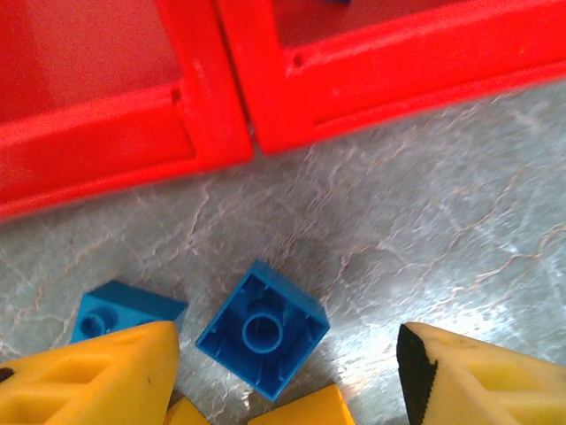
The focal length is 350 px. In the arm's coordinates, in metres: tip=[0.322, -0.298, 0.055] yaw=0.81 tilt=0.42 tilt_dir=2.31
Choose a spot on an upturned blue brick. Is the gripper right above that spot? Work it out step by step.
Upturned blue brick: pixel (263, 330)
Going straight down, the gripper lands at: (281, 315)
Offset right in the picture ≈ -0.007 m
Offset up in the picture ≈ -0.008 m
Picture right, in the arm's axes = (cos(yaw), sin(yaw)) = (cos(0.81), sin(0.81)) = (0.689, 0.724)
Picture up, in the arm's axes = (-sin(yaw), cos(yaw)) = (-0.724, 0.689)
Move = offset right × picture right + offset up × picture up = -0.007 × (0.689, 0.724) + (-0.008) × (-0.724, 0.689) = (0.001, -0.011) m
Goal = tip + move = (0.322, -0.298) + (0.001, -0.011) = (0.323, -0.309) m
Distance to move = √(0.001² + (-0.011)²) = 0.011 m
Lined up (within 0.02 m)? 0.011 < 0.02, so yes
